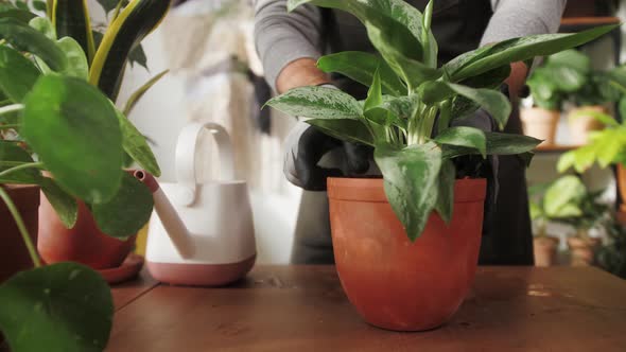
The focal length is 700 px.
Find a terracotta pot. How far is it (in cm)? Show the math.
Pixel: (399, 261)
Endpoints: (331, 224), (470, 282)
Size in the image = √((470 − 331)² + (282 − 224)²) = 151 px
Physical size ≈ 16.7 cm
Depth = focal length × physical size / size in the image = 700 × 16.7 / 151 = 77.4 cm
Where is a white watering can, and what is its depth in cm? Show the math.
Pixel: (201, 218)
Endpoints: (198, 123), (201, 284)
Size in the image = √((201 − 198)² + (284 − 123)²) = 161 px
Physical size ≈ 23.6 cm
Depth = focal length × physical size / size in the image = 700 × 23.6 / 161 = 102.6 cm
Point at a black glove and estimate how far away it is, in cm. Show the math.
Pixel: (313, 152)
Endpoints: (284, 156), (369, 159)
Size in the image = √((369 − 284)² + (159 − 156)²) = 85 px
Physical size ≈ 10.9 cm
Depth = focal length × physical size / size in the image = 700 × 10.9 / 85 = 89.8 cm
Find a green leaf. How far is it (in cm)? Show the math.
Pixel: (518, 52)
Endpoints: (446, 69), (618, 24)
Size in the image = √((618 − 446)² + (69 − 24)²) = 178 px
Physical size ≈ 18.1 cm
Depth = focal length × physical size / size in the image = 700 × 18.1 / 178 = 71.2 cm
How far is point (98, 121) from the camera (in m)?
0.58
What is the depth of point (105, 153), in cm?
57.6
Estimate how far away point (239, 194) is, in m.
1.06
